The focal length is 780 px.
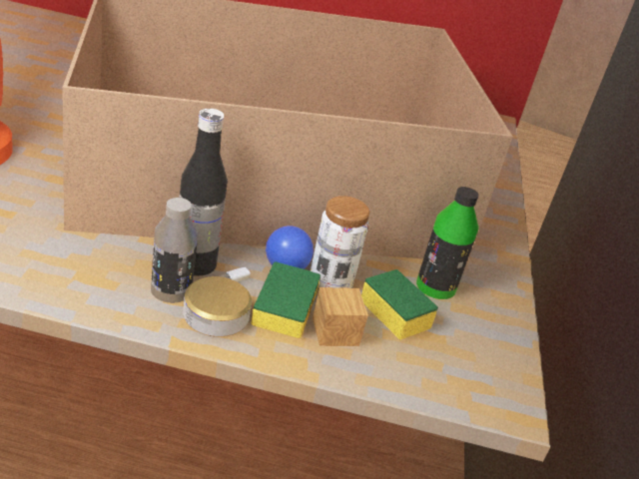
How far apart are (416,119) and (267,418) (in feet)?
3.104

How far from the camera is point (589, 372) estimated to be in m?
1.286

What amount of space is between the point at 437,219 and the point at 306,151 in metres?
0.203

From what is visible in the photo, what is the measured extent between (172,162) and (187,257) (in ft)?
0.491

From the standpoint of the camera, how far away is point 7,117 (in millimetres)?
1320

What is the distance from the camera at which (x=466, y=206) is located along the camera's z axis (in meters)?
1.048

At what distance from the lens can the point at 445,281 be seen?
1103 mm

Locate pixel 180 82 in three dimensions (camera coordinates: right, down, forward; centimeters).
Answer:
(-25.0, -28.3, 140.5)

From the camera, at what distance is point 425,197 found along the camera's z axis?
3.706 feet

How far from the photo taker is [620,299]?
122.9 centimetres

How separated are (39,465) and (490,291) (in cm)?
120.1

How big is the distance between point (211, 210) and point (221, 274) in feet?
0.366

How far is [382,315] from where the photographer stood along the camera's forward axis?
41.32 inches

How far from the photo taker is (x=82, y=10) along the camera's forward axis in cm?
171.7

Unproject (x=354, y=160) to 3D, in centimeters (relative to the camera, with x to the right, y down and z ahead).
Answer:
(4.9, -10.9, 108.0)

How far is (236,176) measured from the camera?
107.4 cm

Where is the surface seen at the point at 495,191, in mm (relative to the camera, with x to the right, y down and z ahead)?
(316, -87, 1412)

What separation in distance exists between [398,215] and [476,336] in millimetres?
208
